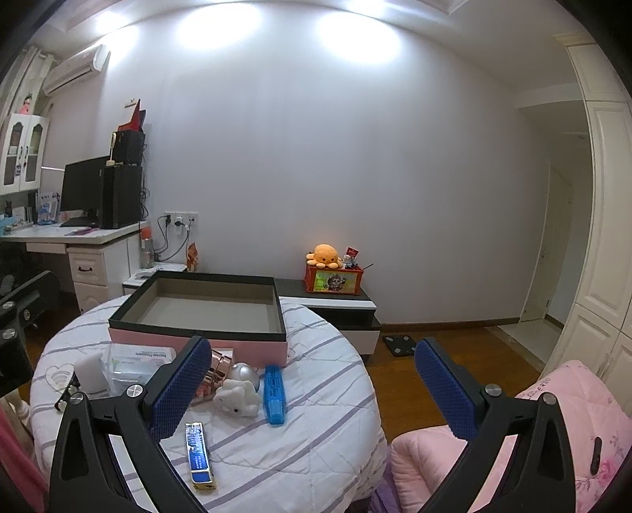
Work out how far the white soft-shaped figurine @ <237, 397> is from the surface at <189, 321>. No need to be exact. 0.2 m
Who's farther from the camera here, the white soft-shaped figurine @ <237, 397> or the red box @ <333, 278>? the red box
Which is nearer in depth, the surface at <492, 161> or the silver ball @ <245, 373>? the silver ball @ <245, 373>
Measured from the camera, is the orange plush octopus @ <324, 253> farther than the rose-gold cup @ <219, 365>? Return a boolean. true
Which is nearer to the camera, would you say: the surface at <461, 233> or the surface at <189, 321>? the surface at <189, 321>
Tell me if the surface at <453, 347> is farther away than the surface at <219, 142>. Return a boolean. true
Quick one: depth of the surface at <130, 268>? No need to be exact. 1.2 m
